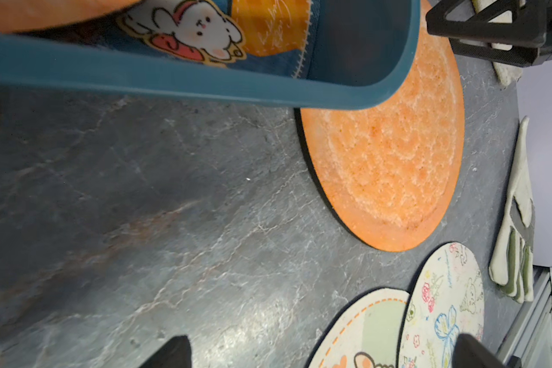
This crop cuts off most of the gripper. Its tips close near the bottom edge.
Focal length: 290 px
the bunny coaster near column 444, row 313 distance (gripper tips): 23.9 cm
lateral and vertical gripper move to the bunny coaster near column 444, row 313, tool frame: right by 13.0 cm; down by 14.3 cm
